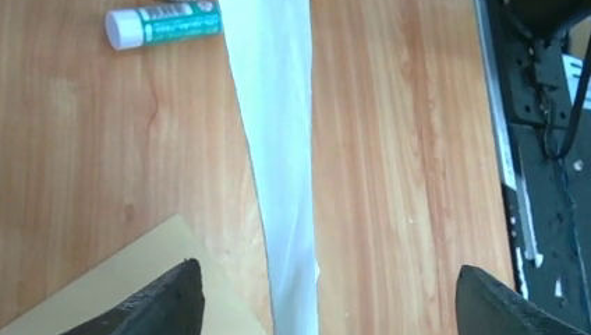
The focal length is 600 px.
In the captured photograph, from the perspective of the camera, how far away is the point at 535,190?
44.5 centimetres

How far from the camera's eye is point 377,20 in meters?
0.426

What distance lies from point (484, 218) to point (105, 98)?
0.258 m

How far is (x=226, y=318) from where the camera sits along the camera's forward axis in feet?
1.018

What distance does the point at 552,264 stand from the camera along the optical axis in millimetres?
430

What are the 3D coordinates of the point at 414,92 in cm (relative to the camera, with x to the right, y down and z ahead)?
(8.4, -5.2, 42.0)

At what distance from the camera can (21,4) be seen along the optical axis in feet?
1.041

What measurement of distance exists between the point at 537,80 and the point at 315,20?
0.189 metres

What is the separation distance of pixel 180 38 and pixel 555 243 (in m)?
0.303

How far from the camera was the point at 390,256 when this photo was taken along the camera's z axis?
1.210ft

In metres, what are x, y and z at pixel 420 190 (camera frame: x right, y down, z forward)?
(0.083, 0.015, 0.396)

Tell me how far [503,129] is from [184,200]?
257 mm

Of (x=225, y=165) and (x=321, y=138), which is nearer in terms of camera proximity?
(x=225, y=165)

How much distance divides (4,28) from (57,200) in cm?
9.0

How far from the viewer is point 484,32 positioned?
1.565ft

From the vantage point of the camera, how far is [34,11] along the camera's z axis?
12.56 inches

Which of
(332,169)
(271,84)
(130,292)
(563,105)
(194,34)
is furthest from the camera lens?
(563,105)

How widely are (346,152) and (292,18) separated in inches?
9.19

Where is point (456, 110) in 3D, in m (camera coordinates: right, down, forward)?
(0.117, -0.041, 0.435)

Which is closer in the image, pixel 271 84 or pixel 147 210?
pixel 271 84

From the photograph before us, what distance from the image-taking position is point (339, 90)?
0.392 meters

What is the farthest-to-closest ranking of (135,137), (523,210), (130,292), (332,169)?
(523,210) → (332,169) → (135,137) → (130,292)

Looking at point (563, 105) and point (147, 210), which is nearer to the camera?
point (147, 210)
